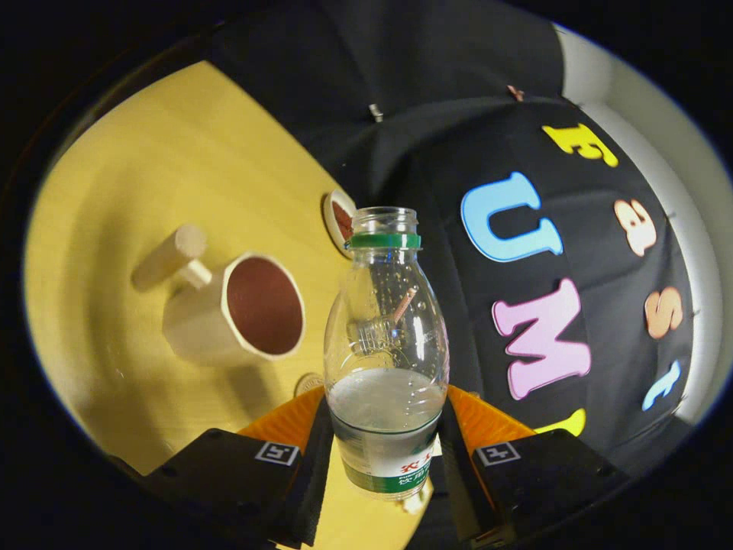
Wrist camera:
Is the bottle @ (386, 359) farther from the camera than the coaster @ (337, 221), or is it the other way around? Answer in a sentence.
Of the bottle @ (386, 359) and the coaster @ (337, 221), the more remote from the camera is the coaster.
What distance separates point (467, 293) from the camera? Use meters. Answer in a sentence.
From where the picture was taken, point (467, 293) is about 0.669 m away.
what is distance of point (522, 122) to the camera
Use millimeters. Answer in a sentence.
The camera sees point (522, 122) at a depth of 736 mm.
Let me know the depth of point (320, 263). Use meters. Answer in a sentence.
The estimated depth of point (320, 263) from the camera is 0.477 m.
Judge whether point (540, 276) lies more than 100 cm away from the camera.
No
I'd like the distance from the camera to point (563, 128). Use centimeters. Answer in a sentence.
The z-distance from the camera to point (563, 128) is 65.9 cm.
